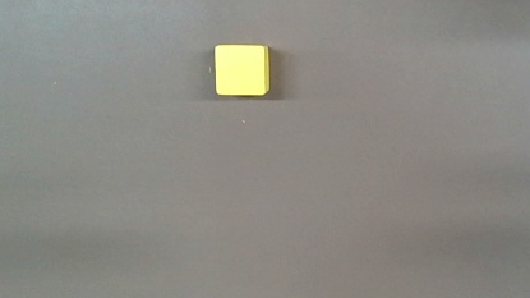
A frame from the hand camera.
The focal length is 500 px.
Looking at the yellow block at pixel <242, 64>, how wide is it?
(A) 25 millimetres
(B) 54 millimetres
B
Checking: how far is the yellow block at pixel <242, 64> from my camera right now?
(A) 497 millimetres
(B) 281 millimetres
A
